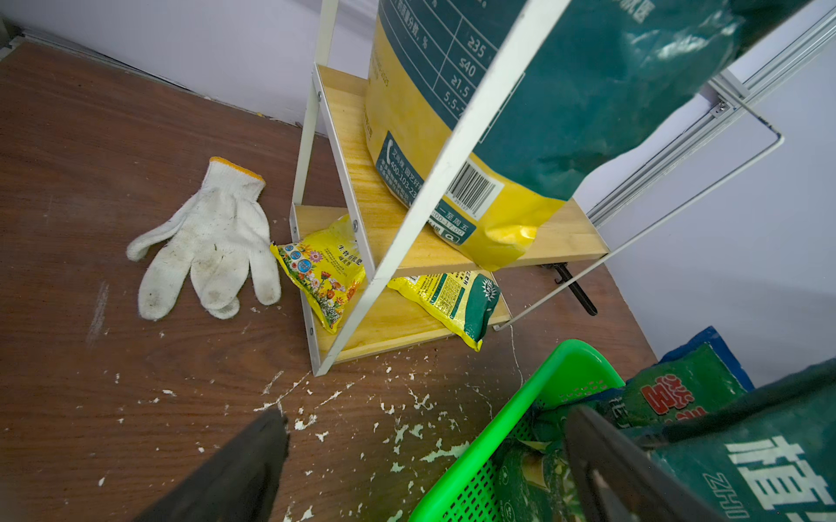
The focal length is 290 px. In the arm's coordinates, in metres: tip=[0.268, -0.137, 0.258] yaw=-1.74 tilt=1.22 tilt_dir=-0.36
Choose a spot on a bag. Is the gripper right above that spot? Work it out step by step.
Bag: at (520, 113)
Going straight down, the gripper lands at: (294, 487)
Error right in the image ≈ 0.014 m
Error up in the image ≈ 0.099 m
Image right, in the arm's axes = (cos(yaw), sin(yaw)) = (cos(-1.74), sin(-1.74)) = (-0.168, -0.986)
Image up, in the arm's axes = (-sin(yaw), cos(yaw)) = (0.986, -0.168)
Move = error right · image right + error up · image up = 0.014 · (-0.168, -0.986) + 0.099 · (0.986, -0.168) = (0.095, -0.030) m
Goal = tip + move = (0.268, -0.137) + (0.095, -0.030) = (0.363, -0.167) m
Distance to move = √(0.095² + (-0.030)²) = 0.100 m
Lined up (within 0.02 m)? 0.100 ≥ 0.02, so no
